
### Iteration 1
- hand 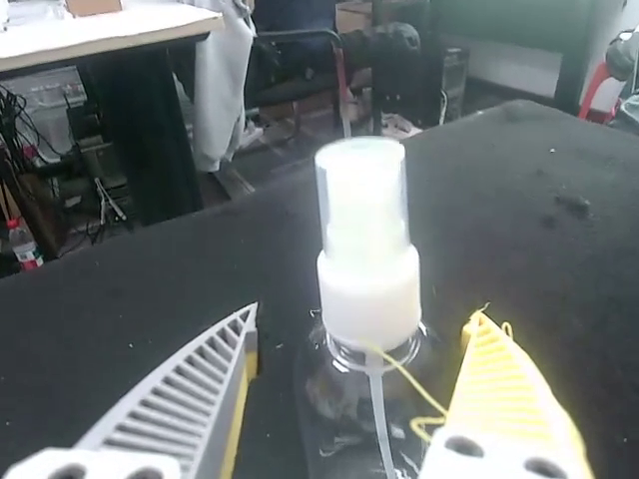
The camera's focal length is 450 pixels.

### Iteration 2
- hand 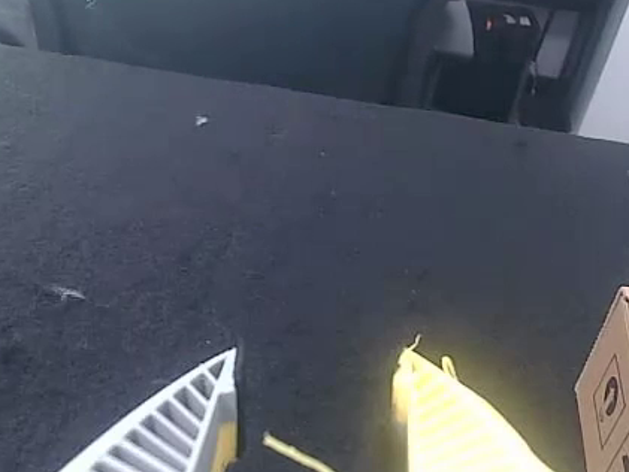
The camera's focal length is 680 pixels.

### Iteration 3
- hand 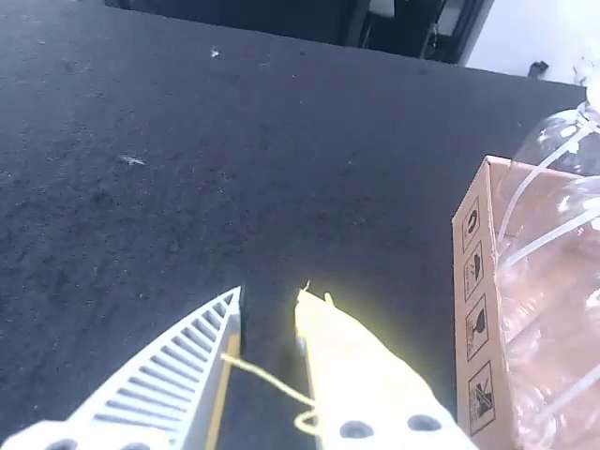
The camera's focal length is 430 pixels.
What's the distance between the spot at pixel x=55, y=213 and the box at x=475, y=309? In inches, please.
8.5 inches.
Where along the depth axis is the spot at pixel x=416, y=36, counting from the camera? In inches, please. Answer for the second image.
23.2 inches.
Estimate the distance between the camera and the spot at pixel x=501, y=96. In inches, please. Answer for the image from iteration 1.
96.6 inches.
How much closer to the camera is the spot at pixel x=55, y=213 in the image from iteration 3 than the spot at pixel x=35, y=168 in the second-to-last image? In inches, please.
4.0 inches.
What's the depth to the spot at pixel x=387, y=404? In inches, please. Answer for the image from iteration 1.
4.1 inches.
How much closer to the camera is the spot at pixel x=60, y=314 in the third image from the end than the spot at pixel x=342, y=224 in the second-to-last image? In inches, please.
2.0 inches.
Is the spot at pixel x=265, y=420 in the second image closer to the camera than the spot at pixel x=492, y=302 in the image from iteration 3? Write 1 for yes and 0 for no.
0
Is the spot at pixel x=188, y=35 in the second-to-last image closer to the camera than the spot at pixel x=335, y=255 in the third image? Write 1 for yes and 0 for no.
0
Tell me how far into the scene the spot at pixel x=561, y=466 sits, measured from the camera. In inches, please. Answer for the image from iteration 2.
8.9 inches.
